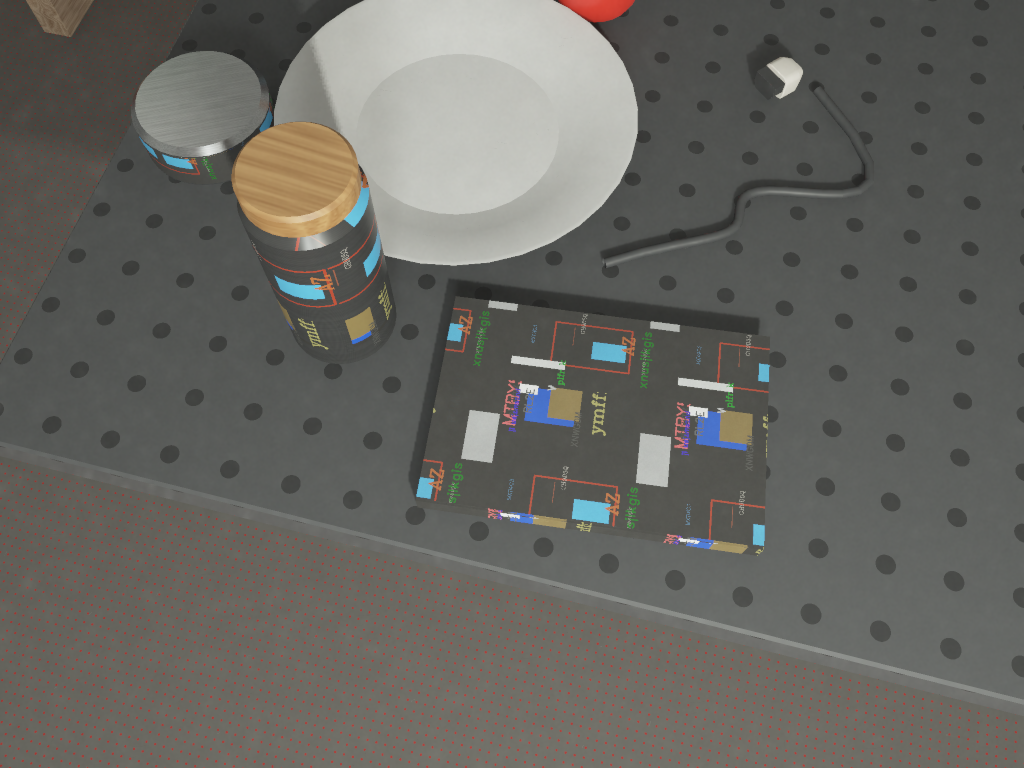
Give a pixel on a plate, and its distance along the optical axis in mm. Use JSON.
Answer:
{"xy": [470, 120], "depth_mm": 595}

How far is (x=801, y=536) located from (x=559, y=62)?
34.3 cm

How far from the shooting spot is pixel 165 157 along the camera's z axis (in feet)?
1.815

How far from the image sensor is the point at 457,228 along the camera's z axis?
1.817 feet

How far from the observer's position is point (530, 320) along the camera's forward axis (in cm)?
52.2

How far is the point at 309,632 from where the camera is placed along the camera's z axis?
1.105 metres

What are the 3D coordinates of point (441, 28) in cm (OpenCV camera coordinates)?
(-4.8, -24.3, 62.0)

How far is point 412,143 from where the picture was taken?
1.925 feet

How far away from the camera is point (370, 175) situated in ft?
1.889

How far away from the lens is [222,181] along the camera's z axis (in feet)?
1.875

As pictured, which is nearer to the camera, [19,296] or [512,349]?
[512,349]

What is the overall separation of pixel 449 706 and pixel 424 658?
2.48 inches

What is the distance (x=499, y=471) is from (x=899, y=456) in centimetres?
22.2

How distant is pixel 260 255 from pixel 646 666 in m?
0.820

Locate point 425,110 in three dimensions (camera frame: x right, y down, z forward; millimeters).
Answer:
(-57, -180, 598)

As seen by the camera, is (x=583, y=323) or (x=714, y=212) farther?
(x=714, y=212)

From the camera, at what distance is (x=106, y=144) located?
4.638ft
